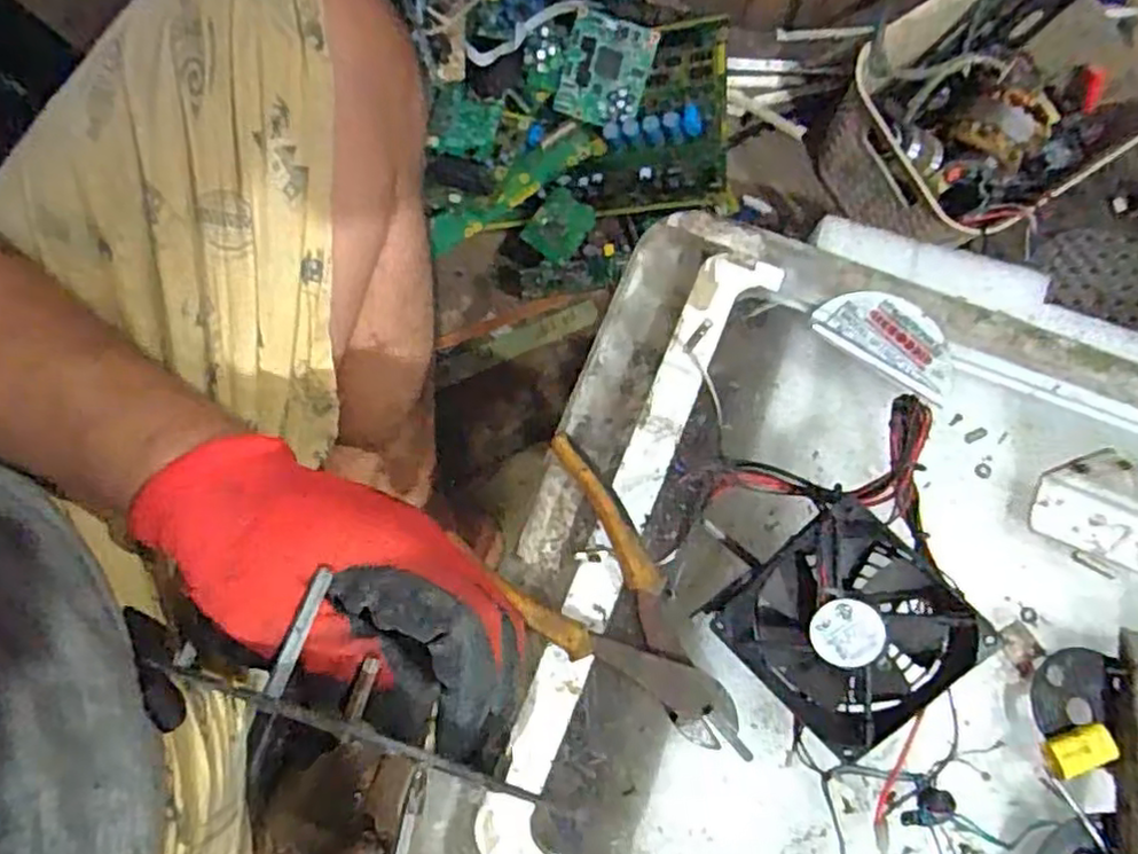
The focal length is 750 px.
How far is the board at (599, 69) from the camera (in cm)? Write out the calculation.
Edge pixels: (621, 19), (587, 125)
Real size ≈ 11.1 cm
Size in pixels = √((621 − 587)² + (125 − 19)²) = 111 px
Depth = focal length × real size / size in pixels = 750 × 11.1 / 111 = 75.0 cm
